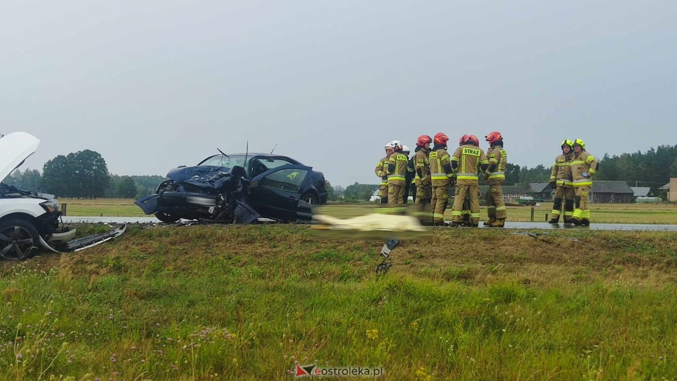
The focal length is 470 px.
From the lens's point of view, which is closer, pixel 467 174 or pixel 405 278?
pixel 405 278

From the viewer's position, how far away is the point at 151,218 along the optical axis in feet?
55.0

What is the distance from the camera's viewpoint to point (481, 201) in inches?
455

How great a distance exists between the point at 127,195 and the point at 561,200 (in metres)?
11.1

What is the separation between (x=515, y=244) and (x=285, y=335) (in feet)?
17.6

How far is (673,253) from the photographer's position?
8.05 m

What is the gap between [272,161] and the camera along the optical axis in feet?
34.7

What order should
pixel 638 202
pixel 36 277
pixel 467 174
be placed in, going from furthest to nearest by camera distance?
pixel 638 202 > pixel 467 174 > pixel 36 277

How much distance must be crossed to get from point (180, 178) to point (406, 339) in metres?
6.91

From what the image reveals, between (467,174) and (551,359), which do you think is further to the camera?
(467,174)

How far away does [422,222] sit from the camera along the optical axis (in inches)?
58.6

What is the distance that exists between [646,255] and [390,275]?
15.5 ft

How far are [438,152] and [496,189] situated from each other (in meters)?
1.74

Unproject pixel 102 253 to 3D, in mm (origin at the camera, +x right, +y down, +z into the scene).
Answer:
(-3858, 1026, 7641)

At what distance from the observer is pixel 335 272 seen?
687 centimetres

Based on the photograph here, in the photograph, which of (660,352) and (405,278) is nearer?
(660,352)

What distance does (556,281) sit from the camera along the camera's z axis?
6.44 m

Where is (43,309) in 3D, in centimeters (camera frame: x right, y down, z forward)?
(-310, 125, 490)

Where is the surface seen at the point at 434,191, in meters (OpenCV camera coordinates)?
(2.35, 0.02, 11.41)

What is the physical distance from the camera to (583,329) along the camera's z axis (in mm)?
4605

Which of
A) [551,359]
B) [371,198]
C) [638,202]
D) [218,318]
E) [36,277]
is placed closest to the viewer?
[371,198]

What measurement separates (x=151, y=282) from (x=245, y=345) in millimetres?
2488

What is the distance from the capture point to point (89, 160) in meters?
10.2
